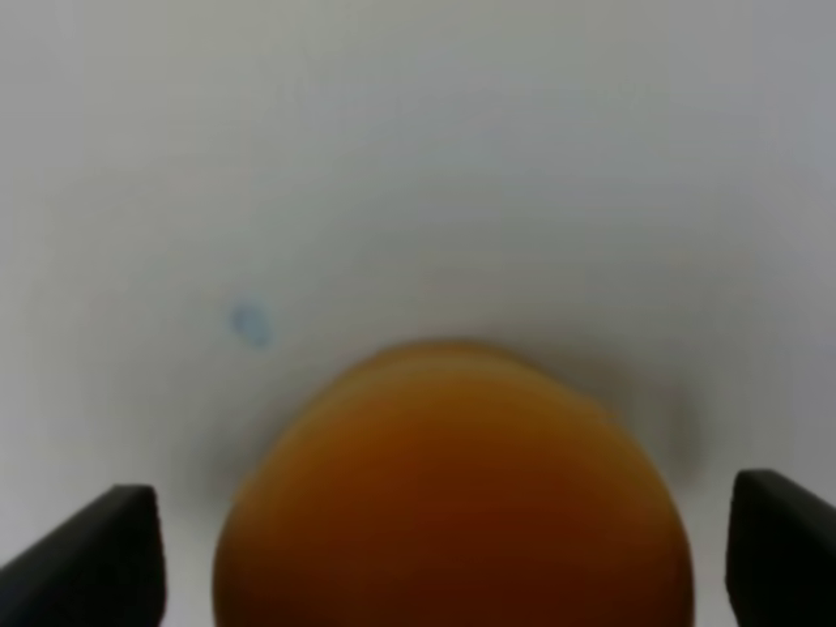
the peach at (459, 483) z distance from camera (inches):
4
